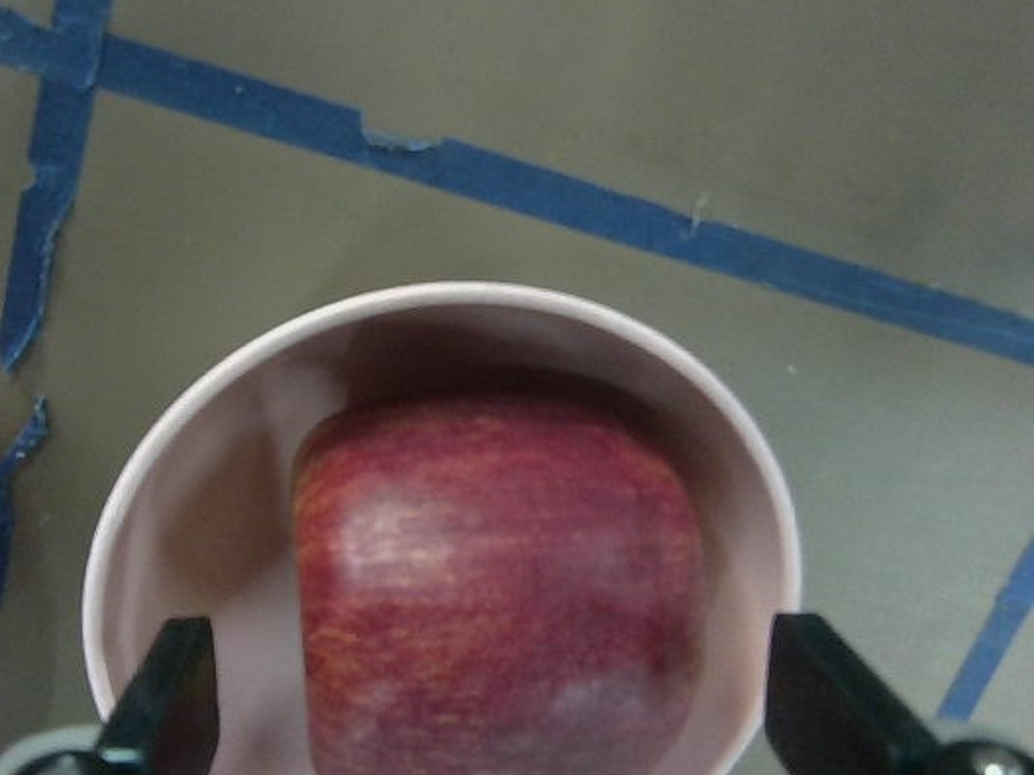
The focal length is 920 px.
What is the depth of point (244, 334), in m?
0.19
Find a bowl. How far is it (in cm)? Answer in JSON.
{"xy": [191, 540], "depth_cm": 17.2}
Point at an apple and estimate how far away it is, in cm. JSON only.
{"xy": [499, 546], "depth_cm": 13.4}
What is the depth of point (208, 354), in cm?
18.9
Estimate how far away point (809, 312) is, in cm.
19.7
